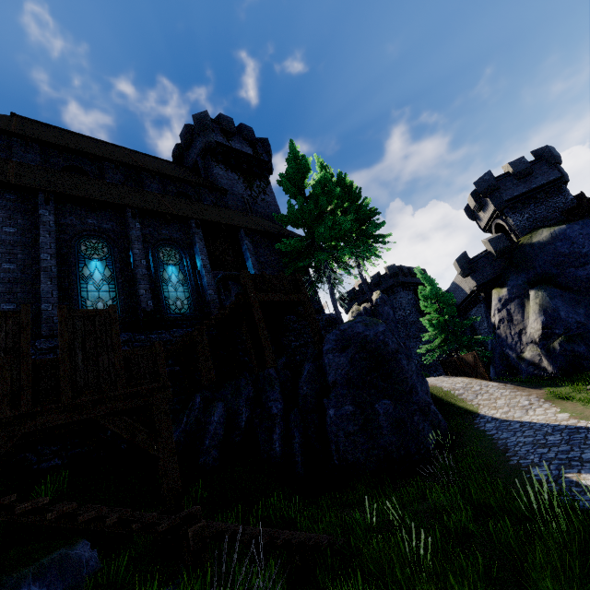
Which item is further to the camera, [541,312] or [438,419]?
[541,312]

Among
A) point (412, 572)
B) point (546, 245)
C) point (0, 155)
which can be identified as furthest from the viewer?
point (546, 245)

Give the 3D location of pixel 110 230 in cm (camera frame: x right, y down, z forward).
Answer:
(-802, -282, 1280)

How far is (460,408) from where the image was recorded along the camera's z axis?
660 inches

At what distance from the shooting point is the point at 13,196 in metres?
11.0

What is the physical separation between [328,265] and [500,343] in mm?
17446

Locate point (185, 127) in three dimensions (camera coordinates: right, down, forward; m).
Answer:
(-9.58, -14.67, 25.86)

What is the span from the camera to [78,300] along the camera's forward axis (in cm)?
1088

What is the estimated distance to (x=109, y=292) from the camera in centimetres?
1166

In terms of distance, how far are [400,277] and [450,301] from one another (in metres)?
17.5

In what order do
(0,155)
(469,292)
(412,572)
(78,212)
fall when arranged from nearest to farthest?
(412,572), (78,212), (0,155), (469,292)

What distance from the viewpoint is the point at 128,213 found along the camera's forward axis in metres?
13.2

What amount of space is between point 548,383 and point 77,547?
2160 cm

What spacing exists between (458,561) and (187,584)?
14.1 feet

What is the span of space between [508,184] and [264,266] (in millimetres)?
24752

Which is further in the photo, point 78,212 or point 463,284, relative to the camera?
point 463,284

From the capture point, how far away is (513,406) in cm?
1458

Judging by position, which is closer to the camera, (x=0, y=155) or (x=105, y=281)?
(x=105, y=281)

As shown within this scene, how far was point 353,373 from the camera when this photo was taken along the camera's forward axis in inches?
478

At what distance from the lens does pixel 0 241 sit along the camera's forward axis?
10141mm

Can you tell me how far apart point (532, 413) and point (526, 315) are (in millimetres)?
11923

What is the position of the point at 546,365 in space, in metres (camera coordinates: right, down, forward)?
(16.99, 4.77, 19.95)

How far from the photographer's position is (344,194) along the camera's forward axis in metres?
21.4
